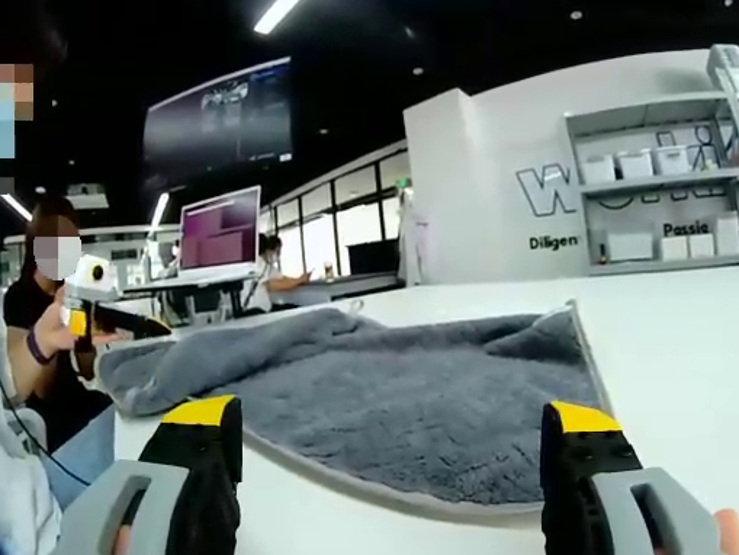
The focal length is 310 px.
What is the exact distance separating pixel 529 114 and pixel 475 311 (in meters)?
2.726

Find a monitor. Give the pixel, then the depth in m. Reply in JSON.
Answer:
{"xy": [219, 230], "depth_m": 0.859}

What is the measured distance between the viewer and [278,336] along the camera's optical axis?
0.368 m

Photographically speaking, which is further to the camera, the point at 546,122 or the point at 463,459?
the point at 546,122

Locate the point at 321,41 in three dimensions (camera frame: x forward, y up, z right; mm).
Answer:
(2093, 2062, -454)

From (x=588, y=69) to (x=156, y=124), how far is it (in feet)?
10.792

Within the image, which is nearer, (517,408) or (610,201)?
(517,408)

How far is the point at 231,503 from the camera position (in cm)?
5.9

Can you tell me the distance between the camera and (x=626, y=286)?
0.569m

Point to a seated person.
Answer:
[52,313]

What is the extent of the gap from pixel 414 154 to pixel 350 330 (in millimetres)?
2999

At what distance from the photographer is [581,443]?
6.4cm

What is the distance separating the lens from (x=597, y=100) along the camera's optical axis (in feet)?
6.059

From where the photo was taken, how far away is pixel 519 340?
0.275 m

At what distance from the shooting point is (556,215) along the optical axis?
2.333 meters

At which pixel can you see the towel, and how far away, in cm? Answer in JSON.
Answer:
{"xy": [397, 390], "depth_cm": 25.0}

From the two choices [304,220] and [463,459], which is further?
[304,220]

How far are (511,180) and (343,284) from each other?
1.843m

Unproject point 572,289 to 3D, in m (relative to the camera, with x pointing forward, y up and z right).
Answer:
(0.683, -0.037, 0.533)

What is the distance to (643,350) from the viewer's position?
0.704 feet
